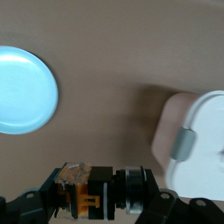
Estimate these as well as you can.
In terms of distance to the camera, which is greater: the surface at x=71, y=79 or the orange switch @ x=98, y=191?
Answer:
The surface at x=71, y=79
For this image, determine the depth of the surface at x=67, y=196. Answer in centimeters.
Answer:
12.1 cm
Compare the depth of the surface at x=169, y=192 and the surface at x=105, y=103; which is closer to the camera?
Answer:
The surface at x=169, y=192
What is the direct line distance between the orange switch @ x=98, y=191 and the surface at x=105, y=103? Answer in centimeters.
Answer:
34.3 cm
